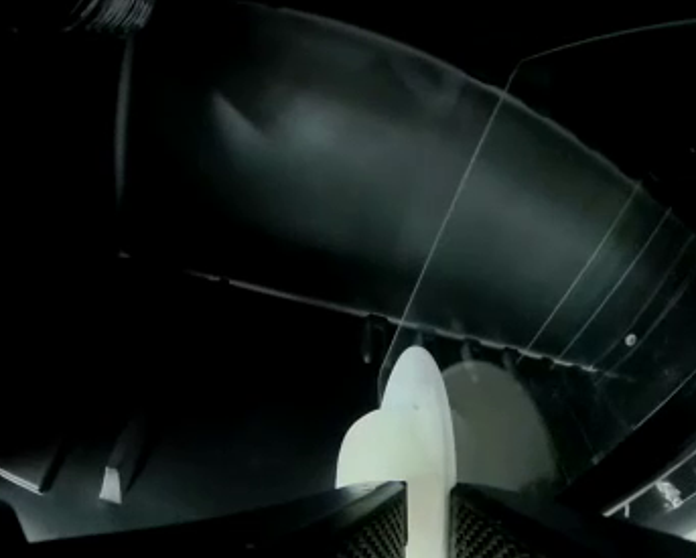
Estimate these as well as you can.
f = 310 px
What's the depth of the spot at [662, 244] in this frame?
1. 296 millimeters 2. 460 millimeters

1.

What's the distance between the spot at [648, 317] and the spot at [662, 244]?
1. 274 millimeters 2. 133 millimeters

2.

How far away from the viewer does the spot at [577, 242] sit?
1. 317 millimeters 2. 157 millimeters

1.

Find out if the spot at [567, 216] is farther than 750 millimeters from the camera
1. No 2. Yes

1.

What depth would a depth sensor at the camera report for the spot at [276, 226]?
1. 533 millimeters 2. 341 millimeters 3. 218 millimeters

2.

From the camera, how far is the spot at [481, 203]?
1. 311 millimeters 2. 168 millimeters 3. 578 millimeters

1.

